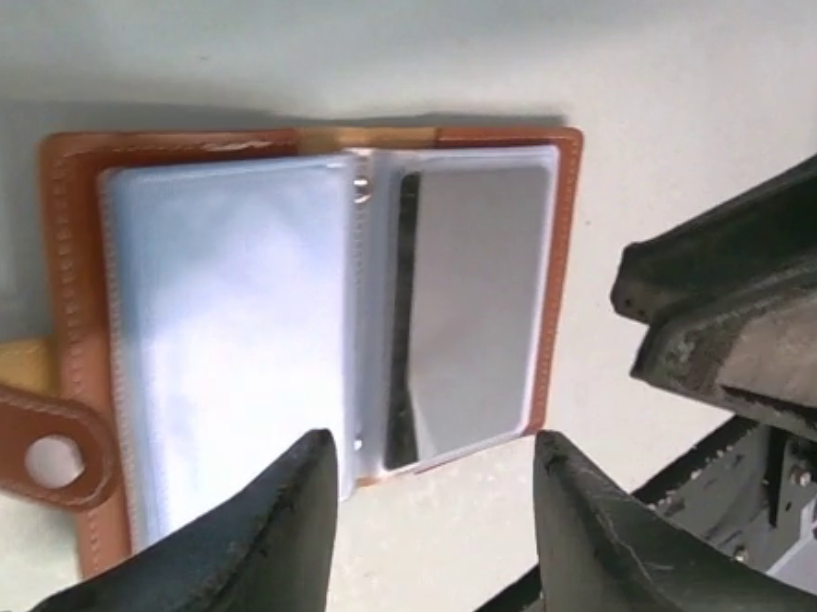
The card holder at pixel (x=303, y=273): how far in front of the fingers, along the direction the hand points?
6.1 cm
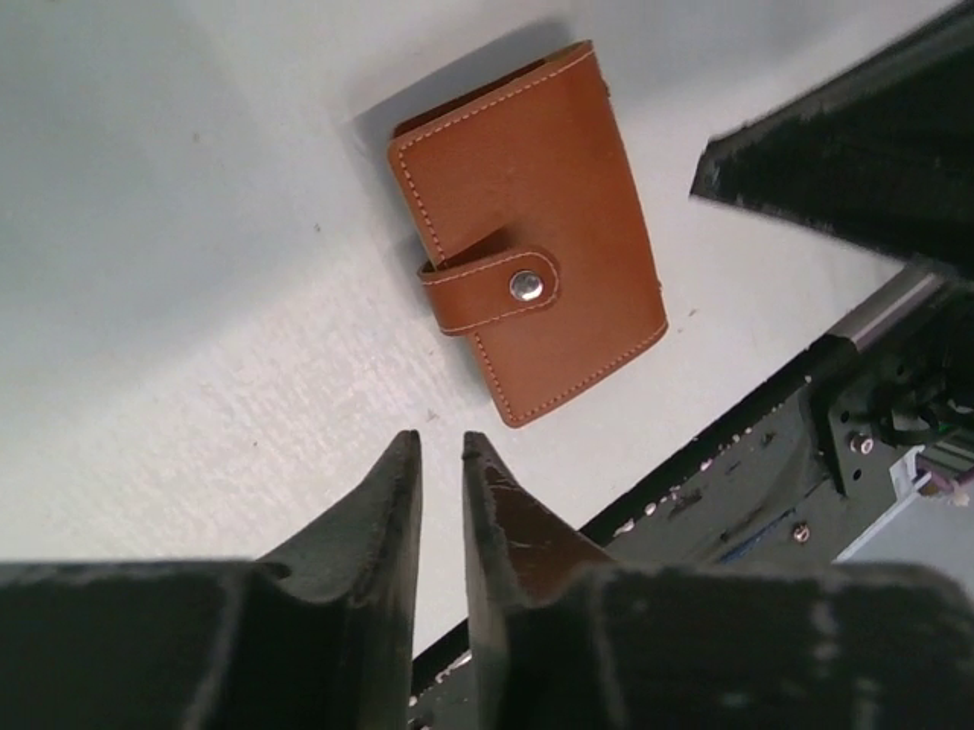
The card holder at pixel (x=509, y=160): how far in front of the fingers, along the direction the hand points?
9.1 cm
